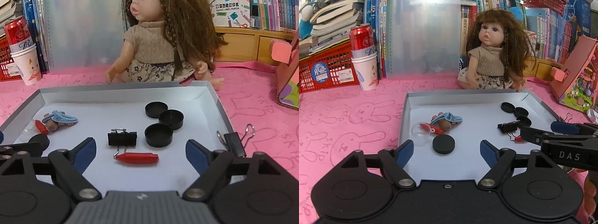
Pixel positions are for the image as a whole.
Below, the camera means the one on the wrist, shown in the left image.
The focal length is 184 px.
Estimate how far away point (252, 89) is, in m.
0.30
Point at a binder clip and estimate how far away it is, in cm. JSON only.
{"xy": [122, 138], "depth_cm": 21.0}
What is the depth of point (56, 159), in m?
0.08
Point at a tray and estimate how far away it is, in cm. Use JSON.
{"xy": [221, 107], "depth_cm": 21.4}
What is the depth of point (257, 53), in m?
0.37
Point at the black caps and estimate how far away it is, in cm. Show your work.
Location: (159, 135)
Edge pixels: (145, 137), (172, 133)
Size in the image = sqrt((172 - 145)^2 + (137 - 133)^2) = 27 px
True size ≈ 3.3 cm
Depth = focal length * true size / size in the image = 184 * 3.3 / 27 = 22.5 cm
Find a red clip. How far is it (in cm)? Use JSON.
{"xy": [138, 158], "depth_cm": 18.5}
